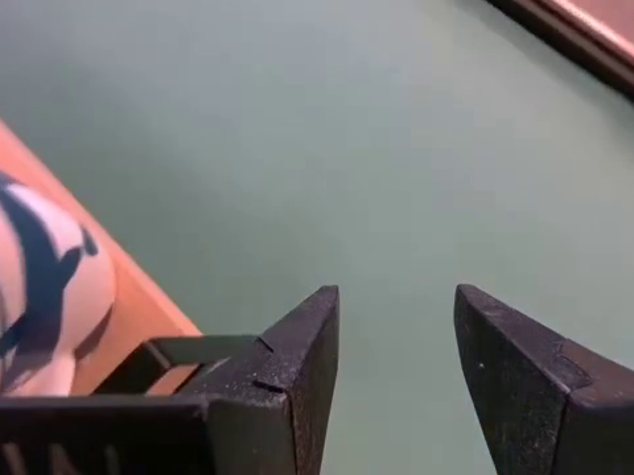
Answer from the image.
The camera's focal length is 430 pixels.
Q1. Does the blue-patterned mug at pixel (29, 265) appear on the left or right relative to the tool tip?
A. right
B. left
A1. B.

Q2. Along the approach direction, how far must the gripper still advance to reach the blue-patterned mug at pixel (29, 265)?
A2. 0.007m.

